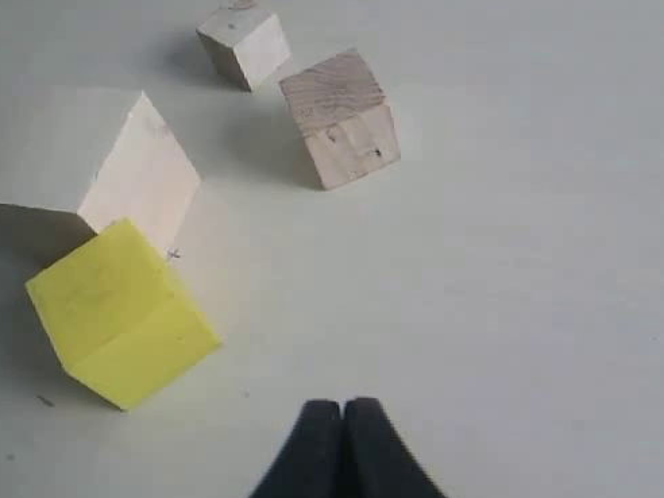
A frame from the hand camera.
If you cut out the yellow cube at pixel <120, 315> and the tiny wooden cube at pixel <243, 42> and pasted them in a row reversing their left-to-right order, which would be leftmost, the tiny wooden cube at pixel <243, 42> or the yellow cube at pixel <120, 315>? the tiny wooden cube
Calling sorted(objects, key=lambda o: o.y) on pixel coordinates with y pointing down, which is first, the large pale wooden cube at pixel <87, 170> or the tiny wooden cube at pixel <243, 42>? the tiny wooden cube
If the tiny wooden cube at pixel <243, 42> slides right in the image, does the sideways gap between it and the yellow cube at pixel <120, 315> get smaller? no
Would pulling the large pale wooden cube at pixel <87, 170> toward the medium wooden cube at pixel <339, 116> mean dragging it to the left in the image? no
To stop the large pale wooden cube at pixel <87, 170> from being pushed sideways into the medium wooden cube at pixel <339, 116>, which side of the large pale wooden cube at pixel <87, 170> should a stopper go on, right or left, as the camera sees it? right
